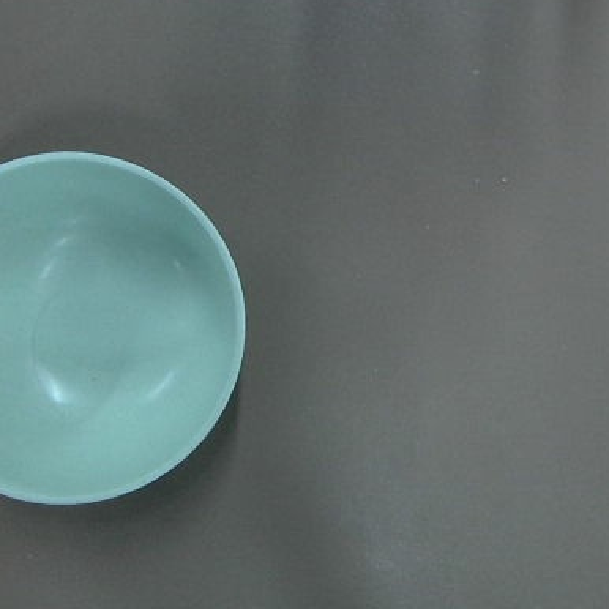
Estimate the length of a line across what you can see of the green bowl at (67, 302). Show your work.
Actual size ≈ 13.6 cm
Opposite edges: (65, 153), (65, 502)
Size in pixels = 502 − 153 = 349 px
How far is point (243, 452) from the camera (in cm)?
33.8
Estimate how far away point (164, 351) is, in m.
0.330
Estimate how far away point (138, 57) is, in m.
0.337
